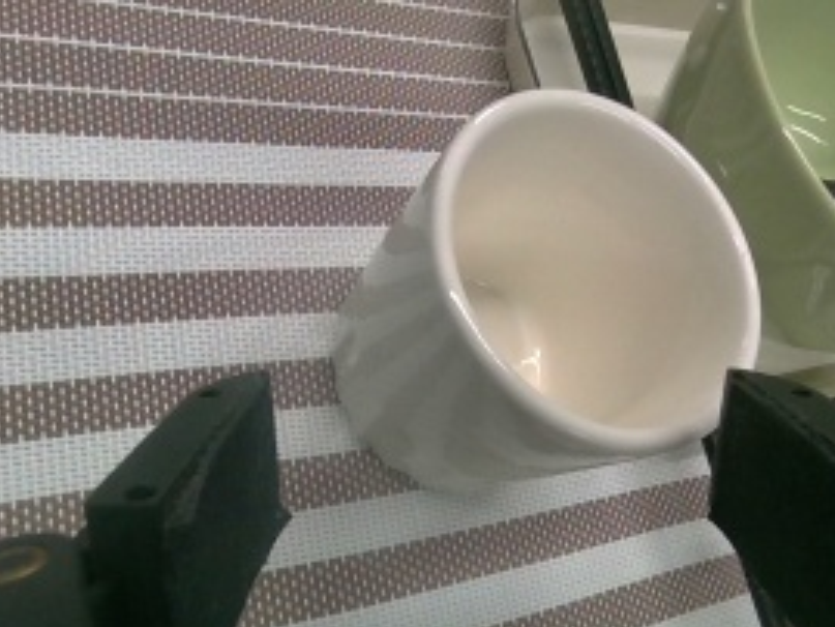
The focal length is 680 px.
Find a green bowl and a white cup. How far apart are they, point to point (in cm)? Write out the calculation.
Green bowl: pixel (827, 88), depth ~ 21.7 cm
White cup: pixel (554, 305), depth ~ 16.6 cm
Difference across the image ~ 12.4 cm
Depth difference = 21.7 - 16.6 = 5.1 cm
Straight-line distance = sqrt(difference across the image**2 + depth difference**2) = sqrt(12.4**2 + 5.1**2) = 13.4 cm
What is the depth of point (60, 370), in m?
0.135
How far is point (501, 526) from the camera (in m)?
0.164
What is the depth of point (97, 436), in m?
0.135
